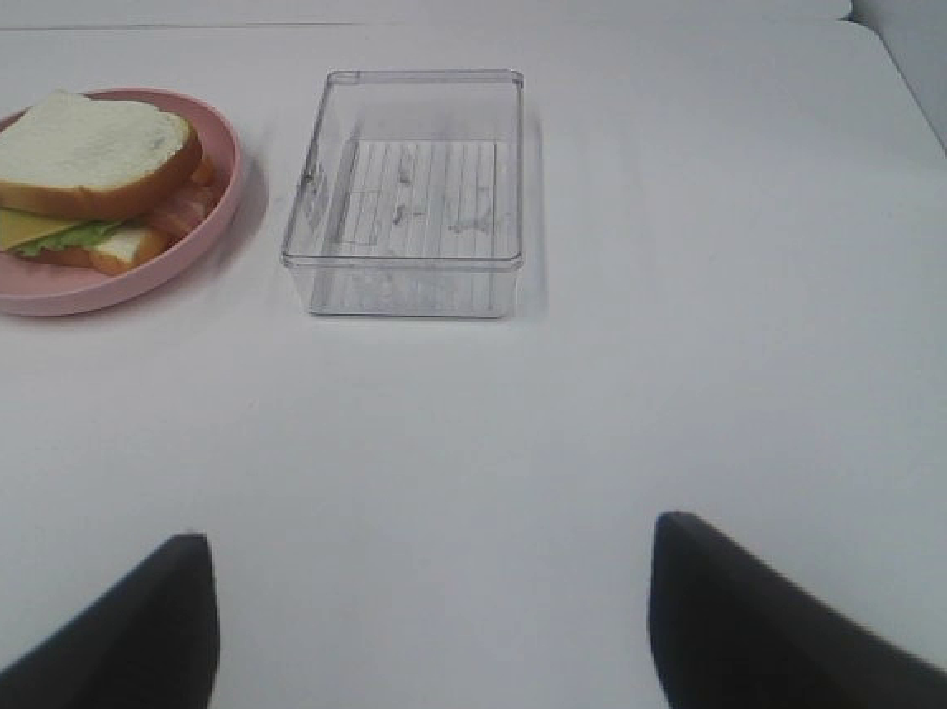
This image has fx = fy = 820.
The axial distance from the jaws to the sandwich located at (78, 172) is 15.7 inches.
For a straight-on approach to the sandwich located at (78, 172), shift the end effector 7.5 inches left and 0.2 inches up.
